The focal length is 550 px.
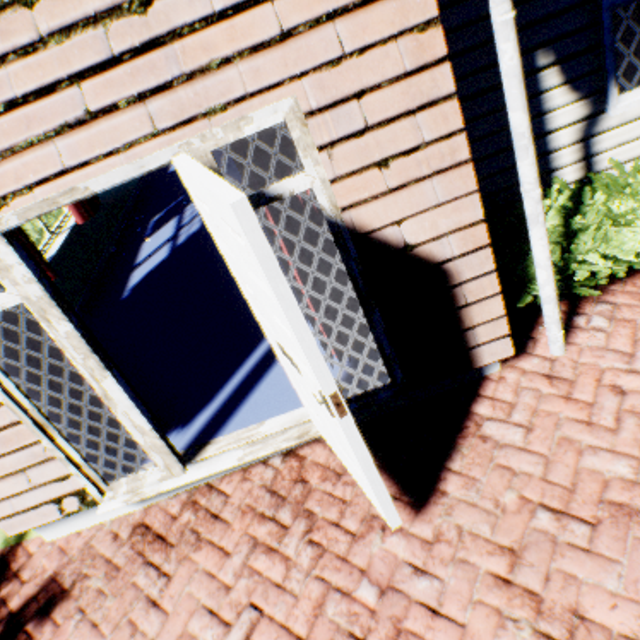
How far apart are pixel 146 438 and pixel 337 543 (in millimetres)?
1537

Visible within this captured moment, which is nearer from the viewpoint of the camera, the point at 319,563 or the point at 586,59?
the point at 319,563

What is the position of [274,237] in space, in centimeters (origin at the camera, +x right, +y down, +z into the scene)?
(-31, -58, 372)

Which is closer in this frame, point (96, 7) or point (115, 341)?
point (96, 7)

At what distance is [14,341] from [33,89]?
1.90 m

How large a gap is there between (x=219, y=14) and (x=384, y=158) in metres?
1.12

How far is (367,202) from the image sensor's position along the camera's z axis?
3.19 meters

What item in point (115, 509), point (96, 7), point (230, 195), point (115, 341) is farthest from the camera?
point (115, 341)

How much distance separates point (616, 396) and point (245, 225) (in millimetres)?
2851

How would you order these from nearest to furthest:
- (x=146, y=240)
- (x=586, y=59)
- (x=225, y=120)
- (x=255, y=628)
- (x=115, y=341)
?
(x=225, y=120) → (x=255, y=628) → (x=586, y=59) → (x=115, y=341) → (x=146, y=240)

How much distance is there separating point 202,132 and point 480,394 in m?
2.66

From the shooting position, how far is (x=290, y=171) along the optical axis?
339 centimetres

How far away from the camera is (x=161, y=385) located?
5.30 m

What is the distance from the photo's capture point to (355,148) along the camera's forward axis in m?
2.99

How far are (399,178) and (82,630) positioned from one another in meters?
3.68

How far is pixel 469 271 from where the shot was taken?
3534 mm

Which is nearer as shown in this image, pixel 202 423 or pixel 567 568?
pixel 567 568

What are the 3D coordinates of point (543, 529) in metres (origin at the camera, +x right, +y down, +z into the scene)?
(1.27, 1.18, 3.16)

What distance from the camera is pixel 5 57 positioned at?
256 cm

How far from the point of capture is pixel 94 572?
4.24 meters

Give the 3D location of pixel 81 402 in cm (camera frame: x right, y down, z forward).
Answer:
(-180, 61, 419)

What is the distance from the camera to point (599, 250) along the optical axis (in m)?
4.08

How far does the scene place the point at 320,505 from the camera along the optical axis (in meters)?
3.86
